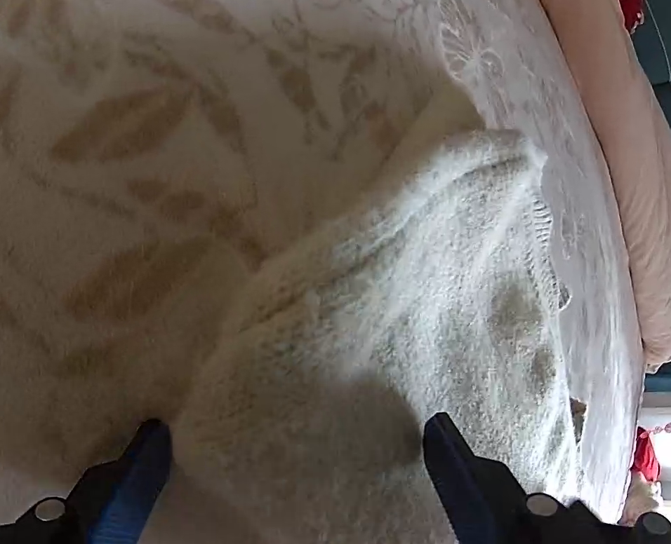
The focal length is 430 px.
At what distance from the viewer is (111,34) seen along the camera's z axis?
0.300 feet

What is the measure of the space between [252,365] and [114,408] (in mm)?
36

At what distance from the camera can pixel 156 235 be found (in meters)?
0.099

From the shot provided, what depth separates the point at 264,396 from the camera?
100 mm

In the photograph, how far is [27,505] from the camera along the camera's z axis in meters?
0.070

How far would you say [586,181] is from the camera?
23.32 inches

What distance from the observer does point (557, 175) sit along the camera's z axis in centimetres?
43.0

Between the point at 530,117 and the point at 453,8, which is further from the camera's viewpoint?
the point at 530,117

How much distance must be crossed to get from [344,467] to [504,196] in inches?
5.19

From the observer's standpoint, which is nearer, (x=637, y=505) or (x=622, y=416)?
(x=622, y=416)

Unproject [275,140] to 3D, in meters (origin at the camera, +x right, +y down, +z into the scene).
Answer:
(-0.018, -0.042, 0.131)

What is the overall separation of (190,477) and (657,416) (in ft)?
7.734

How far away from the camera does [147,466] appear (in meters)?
0.085

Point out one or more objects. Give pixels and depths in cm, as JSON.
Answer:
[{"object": "cream knit sweater", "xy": [388, 341], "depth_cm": 12.4}, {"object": "pink quilt", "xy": [634, 131], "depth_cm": 80.2}, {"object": "pale floral blanket", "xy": [86, 96], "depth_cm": 8.7}]

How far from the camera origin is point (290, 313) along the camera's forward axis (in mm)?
105

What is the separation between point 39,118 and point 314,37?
110 mm

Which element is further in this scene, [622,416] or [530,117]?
[622,416]

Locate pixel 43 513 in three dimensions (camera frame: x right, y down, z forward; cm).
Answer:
(-5.5, 4.6, 5.8)
